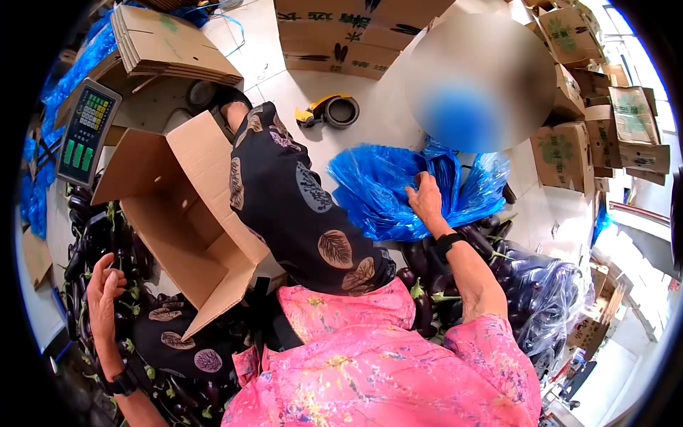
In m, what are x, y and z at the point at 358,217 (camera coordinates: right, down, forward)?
(0.050, 0.011, 0.633)

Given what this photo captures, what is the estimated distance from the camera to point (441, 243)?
1.363ft

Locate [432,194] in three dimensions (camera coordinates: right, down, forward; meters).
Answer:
(0.203, -0.045, 0.466)

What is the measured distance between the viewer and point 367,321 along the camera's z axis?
12.86 inches

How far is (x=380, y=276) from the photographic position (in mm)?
364

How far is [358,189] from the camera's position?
582 mm

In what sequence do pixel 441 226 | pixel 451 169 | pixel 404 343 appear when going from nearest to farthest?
pixel 404 343, pixel 441 226, pixel 451 169

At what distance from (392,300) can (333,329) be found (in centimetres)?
11.8

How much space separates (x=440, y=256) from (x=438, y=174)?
0.886 feet

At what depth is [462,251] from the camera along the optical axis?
1.158ft

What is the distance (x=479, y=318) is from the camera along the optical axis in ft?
0.80

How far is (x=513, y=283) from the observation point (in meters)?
0.58

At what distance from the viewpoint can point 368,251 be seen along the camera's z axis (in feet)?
1.14

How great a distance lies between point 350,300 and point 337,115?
47.0 cm

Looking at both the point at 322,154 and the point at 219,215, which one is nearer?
the point at 219,215

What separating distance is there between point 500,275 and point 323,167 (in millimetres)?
762

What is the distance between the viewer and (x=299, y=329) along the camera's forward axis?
31.0 centimetres

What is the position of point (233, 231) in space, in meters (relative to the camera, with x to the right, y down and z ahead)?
(-0.175, 0.028, 0.325)

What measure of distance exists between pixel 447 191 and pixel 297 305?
49.9cm

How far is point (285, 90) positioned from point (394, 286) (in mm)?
596

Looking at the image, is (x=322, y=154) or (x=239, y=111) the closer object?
(x=239, y=111)

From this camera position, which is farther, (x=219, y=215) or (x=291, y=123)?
(x=291, y=123)

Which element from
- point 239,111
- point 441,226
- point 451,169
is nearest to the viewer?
point 441,226
